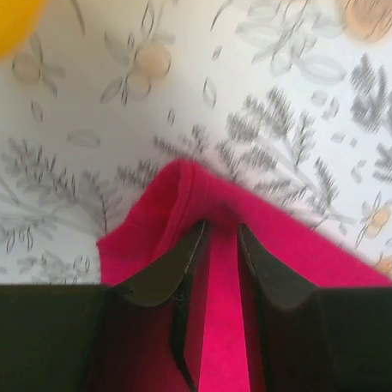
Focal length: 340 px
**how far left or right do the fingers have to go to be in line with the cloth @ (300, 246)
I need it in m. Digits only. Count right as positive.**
+0.041

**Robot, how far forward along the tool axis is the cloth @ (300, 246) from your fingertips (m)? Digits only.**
0.008

